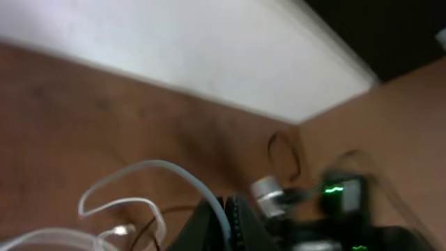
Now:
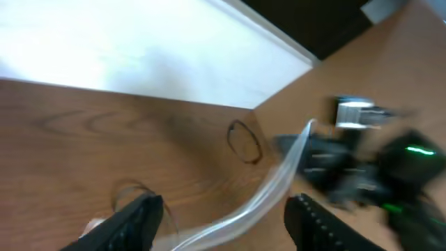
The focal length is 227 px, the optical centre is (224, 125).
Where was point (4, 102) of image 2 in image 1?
[75, 83]
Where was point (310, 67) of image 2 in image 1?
[368, 87]
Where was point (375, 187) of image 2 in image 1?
moved
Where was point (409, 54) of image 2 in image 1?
out of view
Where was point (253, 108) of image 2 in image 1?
[298, 123]
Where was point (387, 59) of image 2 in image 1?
out of view
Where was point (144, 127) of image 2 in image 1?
[189, 125]
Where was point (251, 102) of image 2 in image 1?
[297, 115]
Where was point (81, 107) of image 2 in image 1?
[137, 97]
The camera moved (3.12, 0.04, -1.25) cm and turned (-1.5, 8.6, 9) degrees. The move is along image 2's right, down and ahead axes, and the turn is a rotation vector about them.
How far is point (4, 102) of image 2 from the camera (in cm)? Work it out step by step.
Match in image 1: (75, 83)
Lens distortion: small
Corrected for the turn = (75, 83) rotated by (1.5, -8.6, -9) degrees = (14, 101)
Disparity in x = 14 - 4 = 10 px
Pixels from centre = 14 - 224 = -210 px
Depth = (focal length * move right - pixels from centre * move ahead) / disparity = (227 * 3.12 - (-210) * (-1.25)) / 10 = (708.24 - 262.5) / 10 = 445.74 / 10 = 44.6 cm
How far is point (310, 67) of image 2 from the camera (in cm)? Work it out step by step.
Match in image 1: (368, 87)
Lens distortion: small
Corrected for the turn = (368, 87) rotated by (1.5, -8.6, -9) degrees = (317, 66)
Disparity in x = 317 - 310 = 7 px, too small to triangulate
Depth ≈ 99.1 cm
